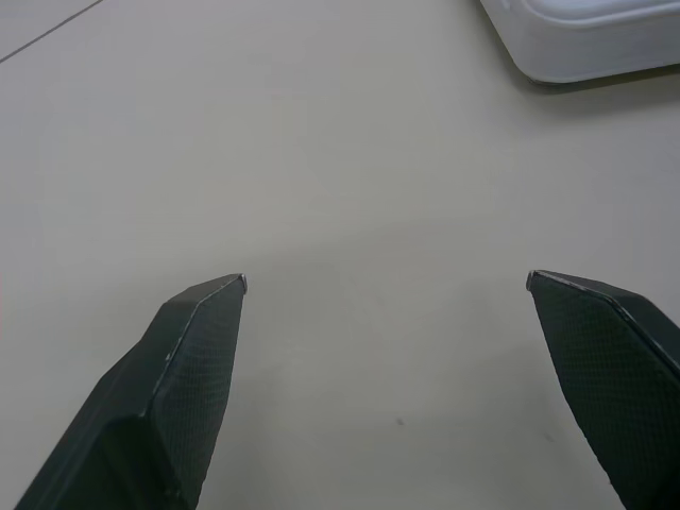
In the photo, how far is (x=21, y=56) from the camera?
226 millimetres

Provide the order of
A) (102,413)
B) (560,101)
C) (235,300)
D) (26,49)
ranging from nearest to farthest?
(102,413), (235,300), (560,101), (26,49)

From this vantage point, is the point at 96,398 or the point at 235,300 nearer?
the point at 96,398

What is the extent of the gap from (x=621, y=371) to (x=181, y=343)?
0.071 m

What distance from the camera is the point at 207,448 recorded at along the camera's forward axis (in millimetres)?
73

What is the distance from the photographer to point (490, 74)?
16.3cm

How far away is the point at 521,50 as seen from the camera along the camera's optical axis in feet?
0.465

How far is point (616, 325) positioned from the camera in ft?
0.227

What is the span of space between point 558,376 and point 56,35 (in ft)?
0.953

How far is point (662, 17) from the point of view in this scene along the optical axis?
0.397 ft

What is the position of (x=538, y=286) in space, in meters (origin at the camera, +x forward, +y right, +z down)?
(0.098, 0.046, 0.007)

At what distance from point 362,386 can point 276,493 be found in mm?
33

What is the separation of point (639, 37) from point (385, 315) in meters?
0.116

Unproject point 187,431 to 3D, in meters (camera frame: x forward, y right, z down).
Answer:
(0.065, -0.024, 0.027)

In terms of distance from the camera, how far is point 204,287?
0.085 meters

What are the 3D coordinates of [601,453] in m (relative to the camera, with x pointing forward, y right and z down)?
(0.074, 0.047, 0.035)

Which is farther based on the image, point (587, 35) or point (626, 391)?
point (587, 35)

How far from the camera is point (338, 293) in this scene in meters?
0.125

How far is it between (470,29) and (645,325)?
0.158 metres

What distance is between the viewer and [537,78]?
0.146m

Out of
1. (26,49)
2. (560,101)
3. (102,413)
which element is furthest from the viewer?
(26,49)

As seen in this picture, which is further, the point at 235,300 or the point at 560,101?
the point at 560,101
